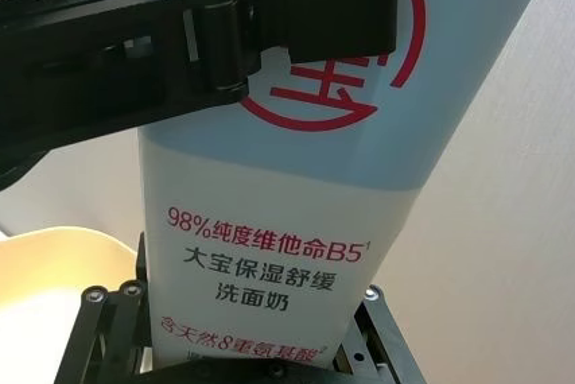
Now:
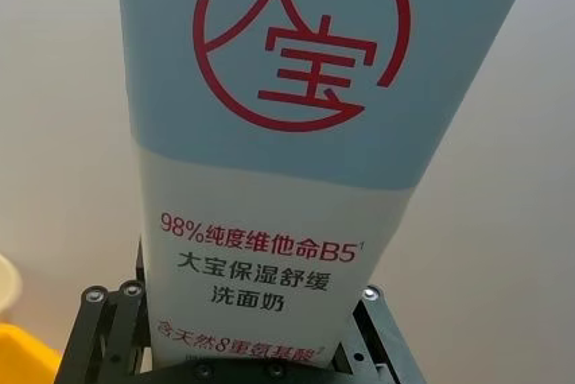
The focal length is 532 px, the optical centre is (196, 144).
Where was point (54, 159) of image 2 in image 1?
hidden
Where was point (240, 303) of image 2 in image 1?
moved
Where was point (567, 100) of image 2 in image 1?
out of view
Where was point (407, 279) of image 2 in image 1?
out of view
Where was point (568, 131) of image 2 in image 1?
out of view
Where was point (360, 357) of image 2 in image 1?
on the gripper
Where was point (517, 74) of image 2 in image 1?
out of view
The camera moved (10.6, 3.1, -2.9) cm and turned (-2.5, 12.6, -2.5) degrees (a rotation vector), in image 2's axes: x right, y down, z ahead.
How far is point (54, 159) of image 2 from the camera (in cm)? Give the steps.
In image 1: hidden, so can't triangulate
Depth by eye ≈ 43.6 cm
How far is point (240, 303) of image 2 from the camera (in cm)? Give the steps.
In image 1: it moved, so can't triangulate
Depth by eye ≈ 11.5 cm
